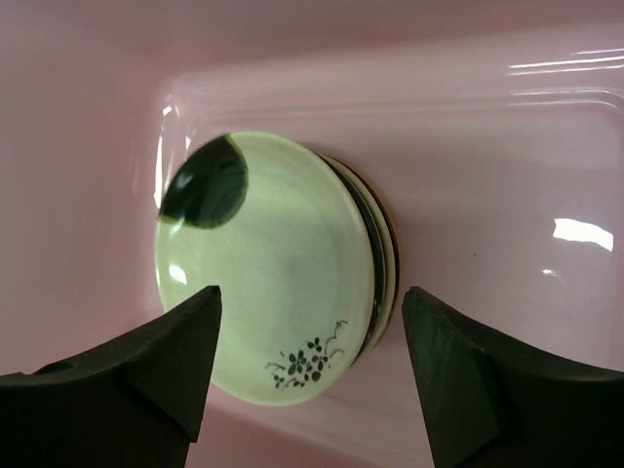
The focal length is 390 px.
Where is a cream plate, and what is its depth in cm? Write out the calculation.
Pixel: (258, 219)
Opposite edges: (193, 154), (340, 377)
Span in pixels = sqrt((340 - 193)**2 + (377 - 154)**2) = 267 px
True span ~ 15.0 cm
Depth = focal length * true span / span in pixels = 390 * 15.0 / 267 = 21.9 cm
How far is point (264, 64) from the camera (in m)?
0.272
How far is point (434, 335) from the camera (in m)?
0.111
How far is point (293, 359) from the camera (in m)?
0.206
